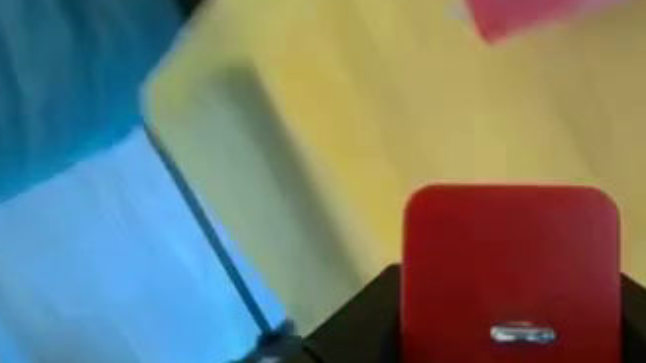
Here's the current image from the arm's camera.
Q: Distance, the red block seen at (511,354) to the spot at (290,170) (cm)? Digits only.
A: 30.7
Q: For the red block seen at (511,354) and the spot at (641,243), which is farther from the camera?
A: spot at (641,243)
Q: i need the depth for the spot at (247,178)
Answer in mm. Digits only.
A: 361
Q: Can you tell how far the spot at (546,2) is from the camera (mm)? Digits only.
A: 185
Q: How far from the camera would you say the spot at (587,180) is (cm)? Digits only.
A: 25.5
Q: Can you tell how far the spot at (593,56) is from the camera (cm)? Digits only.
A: 22.9
